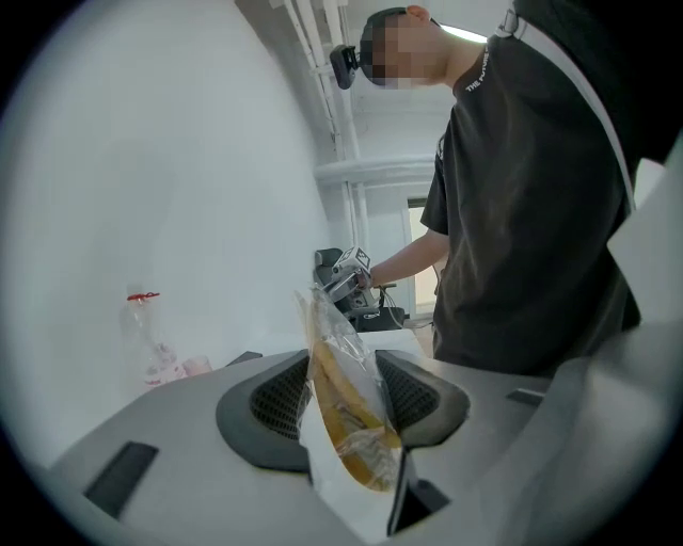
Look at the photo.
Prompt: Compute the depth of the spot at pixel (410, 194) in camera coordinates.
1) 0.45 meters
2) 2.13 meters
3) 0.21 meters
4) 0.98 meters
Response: 2) 2.13 meters

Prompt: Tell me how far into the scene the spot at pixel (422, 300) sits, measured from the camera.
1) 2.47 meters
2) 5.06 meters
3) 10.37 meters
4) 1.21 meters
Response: 1) 2.47 meters

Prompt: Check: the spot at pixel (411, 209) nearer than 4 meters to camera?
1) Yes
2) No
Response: 1) Yes

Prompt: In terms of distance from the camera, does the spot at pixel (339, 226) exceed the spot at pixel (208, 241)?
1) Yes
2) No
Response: 1) Yes

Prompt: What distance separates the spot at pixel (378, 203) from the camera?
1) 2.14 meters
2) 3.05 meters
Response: 1) 2.14 meters

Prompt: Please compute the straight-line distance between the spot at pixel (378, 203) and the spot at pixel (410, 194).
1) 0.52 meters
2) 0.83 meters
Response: 1) 0.52 meters

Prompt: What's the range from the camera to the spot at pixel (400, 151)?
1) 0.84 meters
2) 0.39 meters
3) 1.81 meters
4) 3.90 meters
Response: 3) 1.81 meters

